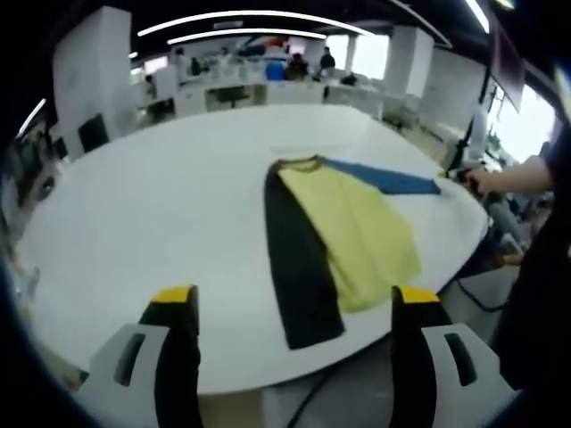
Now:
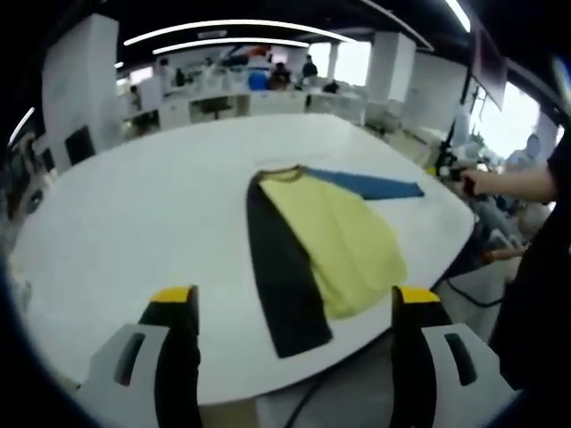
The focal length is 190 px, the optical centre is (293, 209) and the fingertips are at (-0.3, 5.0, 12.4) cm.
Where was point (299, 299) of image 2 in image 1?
[315, 291]
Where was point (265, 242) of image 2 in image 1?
[282, 231]
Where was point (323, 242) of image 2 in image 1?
[341, 234]
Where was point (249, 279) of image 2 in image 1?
[264, 270]
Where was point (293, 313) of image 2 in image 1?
[307, 305]
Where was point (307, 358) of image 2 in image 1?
[318, 350]
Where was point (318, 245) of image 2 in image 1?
[336, 237]
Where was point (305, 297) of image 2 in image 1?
[321, 289]
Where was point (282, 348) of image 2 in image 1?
[294, 340]
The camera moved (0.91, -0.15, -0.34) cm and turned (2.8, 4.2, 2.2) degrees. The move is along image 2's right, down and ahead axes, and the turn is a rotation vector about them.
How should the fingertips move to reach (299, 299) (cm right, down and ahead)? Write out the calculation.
In image 1: (315, 291)
Lens distortion: small
Corrected for the turn = (315, 291) rotated by (-2.8, -4.2, -2.2) degrees = (305, 301)
Parallax in x = 305 − 299 = 6 px, too small to triangulate
Estimated depth ≈ 28.2 cm
Right of the camera ≈ 1.0 cm
Down from the camera ≈ 14.5 cm
From the fingertips = (right, down, depth) − fingertips = (1.0, 14.5, 28.2) − (-0.3, 5.0, 12.4) = (1.3, 9.5, 15.8) cm
Would closing now pinch that exact spot? no
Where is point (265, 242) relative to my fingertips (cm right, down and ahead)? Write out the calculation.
In image 1: (282, 231)
Lens distortion: small
Corrected for the turn = (282, 231) rotated by (-2.8, -4.2, -2.2) degrees = (269, 241)
Parallax in x = 269 − 265 = 4 px, too small to triangulate
Estimated depth ≈ 36.2 cm
Right of the camera = (x − centre x) × depth ÷ focal length = (265 − 293) × 36.2 ÷ 190 = -5.3 cm
Down from the camera = (y − centre y) × depth ÷ focal length = (242 − 209) × 36.2 ÷ 190 = 6.3 cm
From the fingertips = (right, down, depth) − fingertips = (-5.3, 6.3, 36.2) − (-0.3, 5.0, 12.4) = (-5.0, 1.3, 23.8) cm
Would closing now pinch that exact spot? no
